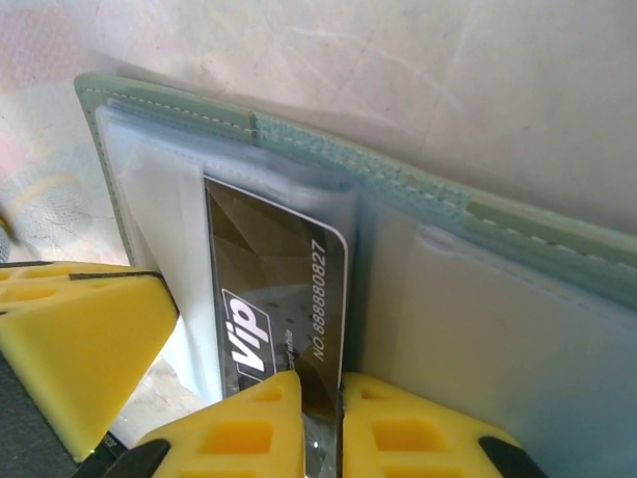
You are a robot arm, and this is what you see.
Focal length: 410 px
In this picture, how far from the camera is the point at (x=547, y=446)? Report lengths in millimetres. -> 68 mm.
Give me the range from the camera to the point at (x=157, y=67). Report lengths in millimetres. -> 89 mm.
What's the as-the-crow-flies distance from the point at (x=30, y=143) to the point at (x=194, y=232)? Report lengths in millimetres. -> 117 mm.
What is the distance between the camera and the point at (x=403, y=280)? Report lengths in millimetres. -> 71 mm.
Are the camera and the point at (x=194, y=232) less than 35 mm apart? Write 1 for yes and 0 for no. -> 0
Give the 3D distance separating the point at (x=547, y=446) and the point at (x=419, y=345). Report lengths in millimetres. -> 26 mm.
